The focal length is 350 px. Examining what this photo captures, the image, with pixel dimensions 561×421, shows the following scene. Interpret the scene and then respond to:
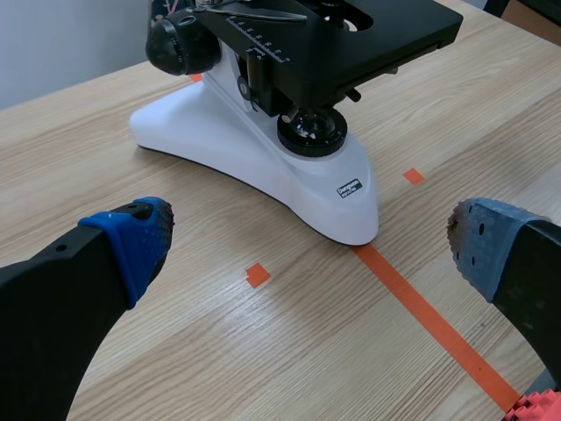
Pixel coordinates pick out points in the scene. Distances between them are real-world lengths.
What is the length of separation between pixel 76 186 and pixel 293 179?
0.801 ft

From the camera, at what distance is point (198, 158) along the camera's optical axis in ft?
1.198

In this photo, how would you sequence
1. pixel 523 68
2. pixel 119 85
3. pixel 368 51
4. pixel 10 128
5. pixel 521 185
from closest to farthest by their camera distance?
pixel 368 51 → pixel 521 185 → pixel 10 128 → pixel 119 85 → pixel 523 68

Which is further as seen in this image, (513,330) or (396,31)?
(513,330)

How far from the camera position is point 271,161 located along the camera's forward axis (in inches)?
12.55

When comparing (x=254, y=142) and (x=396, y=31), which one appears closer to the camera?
(x=396, y=31)

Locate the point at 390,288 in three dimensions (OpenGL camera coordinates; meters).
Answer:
(0.097, -0.066, -0.313)

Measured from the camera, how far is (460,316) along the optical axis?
300 mm

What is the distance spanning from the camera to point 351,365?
10.81 inches

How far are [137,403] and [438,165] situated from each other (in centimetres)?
38.4

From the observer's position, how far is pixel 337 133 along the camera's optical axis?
306 mm

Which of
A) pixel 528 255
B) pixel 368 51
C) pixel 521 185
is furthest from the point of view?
pixel 521 185

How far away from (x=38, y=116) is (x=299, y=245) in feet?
1.253

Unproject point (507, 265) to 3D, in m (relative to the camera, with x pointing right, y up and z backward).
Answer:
(0.058, -0.013, -0.089)

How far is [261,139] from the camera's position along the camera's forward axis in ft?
1.065

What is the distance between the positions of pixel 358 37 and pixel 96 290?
224 millimetres

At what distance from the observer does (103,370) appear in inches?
10.56

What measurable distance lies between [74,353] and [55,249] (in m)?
0.023

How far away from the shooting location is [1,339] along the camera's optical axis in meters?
0.058

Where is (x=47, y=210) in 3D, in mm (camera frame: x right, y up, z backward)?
(-246, 7, -355)

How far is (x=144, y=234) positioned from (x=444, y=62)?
581 millimetres

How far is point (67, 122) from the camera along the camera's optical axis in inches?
17.11

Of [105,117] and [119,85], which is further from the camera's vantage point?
[119,85]
